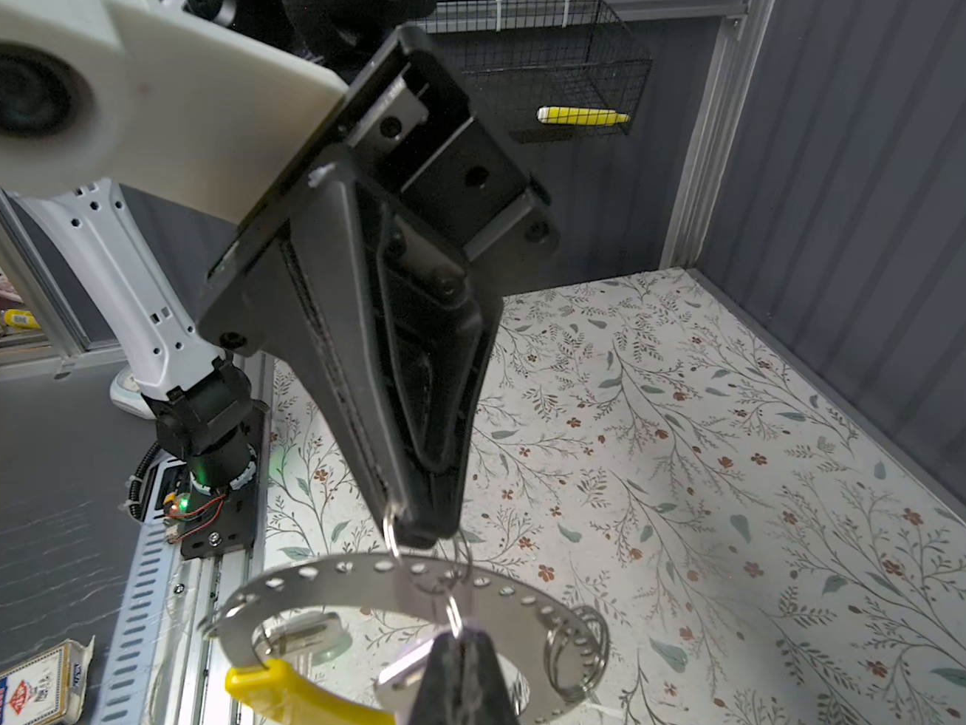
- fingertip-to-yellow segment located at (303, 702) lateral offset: left by 4.1 centimeters
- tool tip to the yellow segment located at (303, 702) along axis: 1.9 centimeters
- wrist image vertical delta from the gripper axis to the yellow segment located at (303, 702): down by 4.2 centimeters
